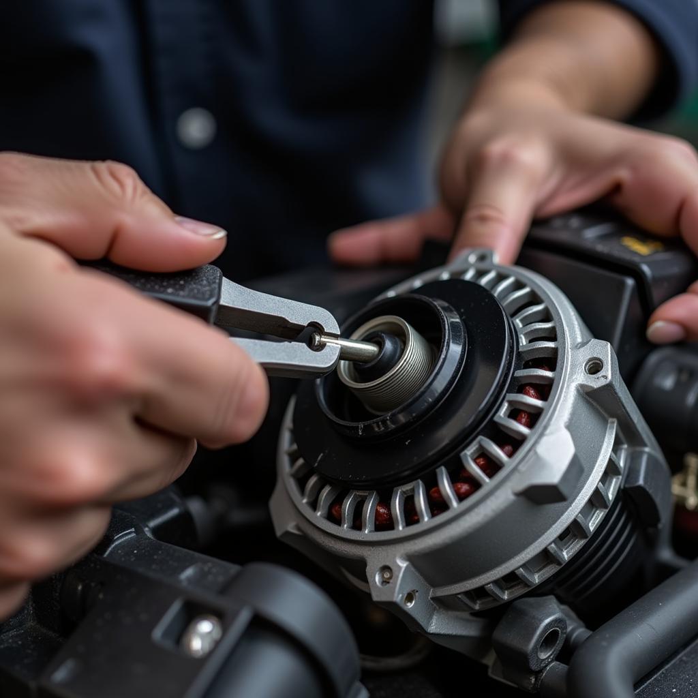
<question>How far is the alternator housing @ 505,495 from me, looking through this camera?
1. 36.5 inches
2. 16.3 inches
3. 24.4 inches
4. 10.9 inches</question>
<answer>2</answer>
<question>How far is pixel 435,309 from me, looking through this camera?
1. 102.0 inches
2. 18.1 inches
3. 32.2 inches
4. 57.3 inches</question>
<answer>2</answer>
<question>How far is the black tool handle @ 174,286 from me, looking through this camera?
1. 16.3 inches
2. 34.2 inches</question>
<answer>1</answer>
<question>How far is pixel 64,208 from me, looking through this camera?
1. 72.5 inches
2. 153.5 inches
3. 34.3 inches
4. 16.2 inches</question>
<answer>4</answer>
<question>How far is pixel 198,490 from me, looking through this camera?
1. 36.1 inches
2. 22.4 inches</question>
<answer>2</answer>
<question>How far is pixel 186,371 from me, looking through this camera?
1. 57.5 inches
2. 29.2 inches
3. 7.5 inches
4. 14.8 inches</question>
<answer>4</answer>
